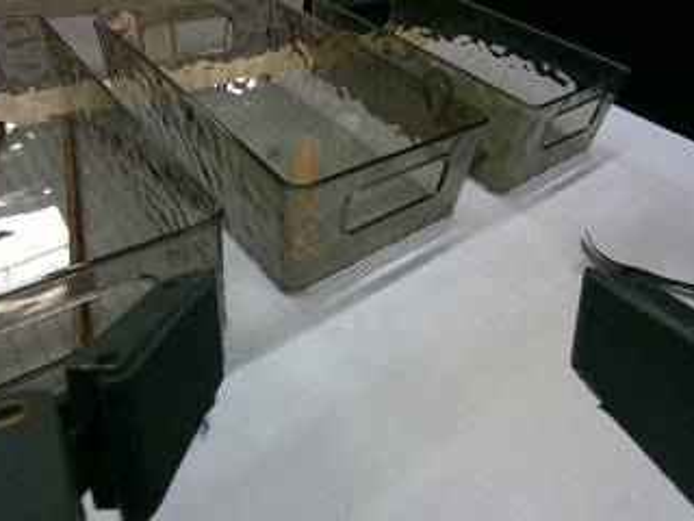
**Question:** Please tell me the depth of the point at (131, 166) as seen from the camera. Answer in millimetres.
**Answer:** approx. 282 mm

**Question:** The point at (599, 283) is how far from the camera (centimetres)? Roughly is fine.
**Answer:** approx. 8 cm

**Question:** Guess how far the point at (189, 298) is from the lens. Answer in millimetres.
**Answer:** approx. 85 mm

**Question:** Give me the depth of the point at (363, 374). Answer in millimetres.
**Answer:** approx. 237 mm

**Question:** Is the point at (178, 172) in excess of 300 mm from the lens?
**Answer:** no

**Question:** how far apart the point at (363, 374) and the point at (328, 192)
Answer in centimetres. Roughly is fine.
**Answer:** approx. 9 cm

